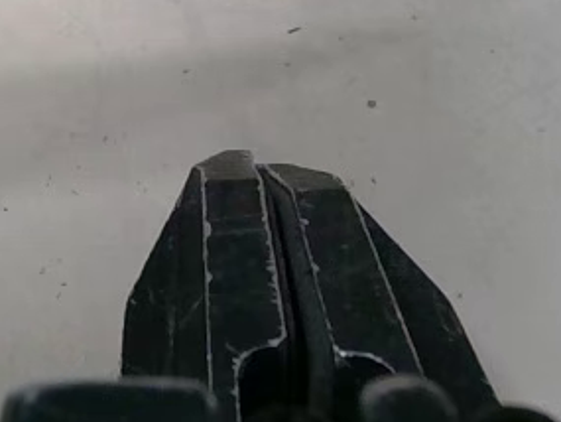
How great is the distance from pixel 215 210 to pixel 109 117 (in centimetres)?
5.4

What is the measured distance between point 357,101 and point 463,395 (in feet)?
0.26

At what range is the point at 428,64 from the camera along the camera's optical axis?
135 millimetres

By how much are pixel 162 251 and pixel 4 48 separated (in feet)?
0.23

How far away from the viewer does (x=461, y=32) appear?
13.2cm

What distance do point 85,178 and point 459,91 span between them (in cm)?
6.4

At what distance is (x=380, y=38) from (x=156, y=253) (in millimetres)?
72

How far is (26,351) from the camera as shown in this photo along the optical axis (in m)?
0.11

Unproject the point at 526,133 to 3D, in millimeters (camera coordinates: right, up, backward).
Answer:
(41, 13, -133)

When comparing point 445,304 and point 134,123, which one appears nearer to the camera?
point 445,304

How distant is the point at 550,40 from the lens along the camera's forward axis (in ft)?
0.43

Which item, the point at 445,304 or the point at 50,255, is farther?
the point at 50,255

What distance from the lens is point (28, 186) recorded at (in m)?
0.12

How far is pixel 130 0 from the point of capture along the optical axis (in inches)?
5.13

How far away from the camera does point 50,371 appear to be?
0.373 feet

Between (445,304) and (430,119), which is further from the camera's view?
(430,119)

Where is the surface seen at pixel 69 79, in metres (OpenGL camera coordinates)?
(-0.036, 0.022, -0.128)

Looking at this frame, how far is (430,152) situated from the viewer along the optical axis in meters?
0.13

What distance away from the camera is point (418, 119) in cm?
13.5

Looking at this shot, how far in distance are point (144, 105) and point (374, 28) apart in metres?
0.04

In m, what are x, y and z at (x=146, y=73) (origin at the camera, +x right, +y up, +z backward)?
(-0.023, 0.023, -0.130)
